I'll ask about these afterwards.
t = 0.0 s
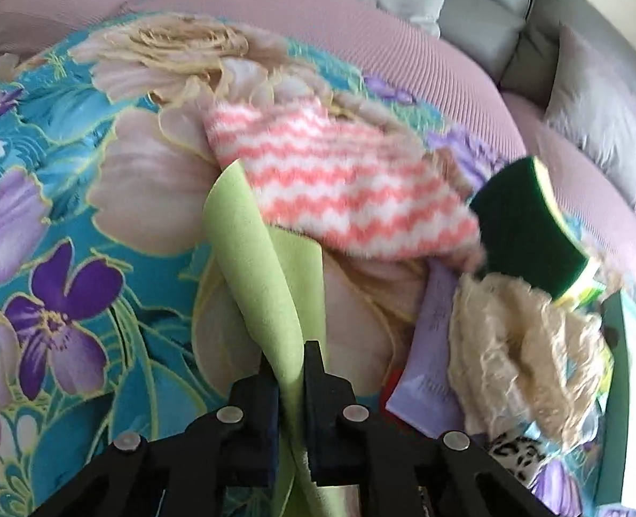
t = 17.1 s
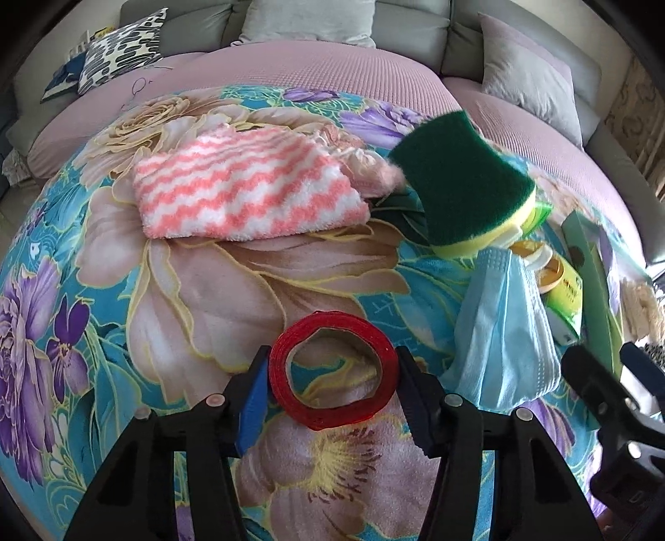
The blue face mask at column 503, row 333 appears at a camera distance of 0.099 m.
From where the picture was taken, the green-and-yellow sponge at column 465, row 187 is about 0.126 m away.
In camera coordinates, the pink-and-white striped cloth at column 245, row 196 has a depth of 0.134 m.
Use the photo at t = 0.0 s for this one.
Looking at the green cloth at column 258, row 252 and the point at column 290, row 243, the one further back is the point at column 290, row 243.
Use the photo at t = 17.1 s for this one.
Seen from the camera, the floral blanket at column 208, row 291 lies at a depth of 0.132 m.
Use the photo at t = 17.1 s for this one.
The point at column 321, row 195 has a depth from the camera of 0.133 m.
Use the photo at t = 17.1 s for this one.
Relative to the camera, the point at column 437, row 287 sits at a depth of 0.144 m.
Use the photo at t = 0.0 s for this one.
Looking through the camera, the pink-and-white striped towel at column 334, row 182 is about 0.174 m away.
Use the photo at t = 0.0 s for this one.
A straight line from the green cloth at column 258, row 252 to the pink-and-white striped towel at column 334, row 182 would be 0.074 m long.
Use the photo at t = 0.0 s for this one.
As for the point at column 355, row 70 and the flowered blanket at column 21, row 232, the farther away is the point at column 355, row 70.
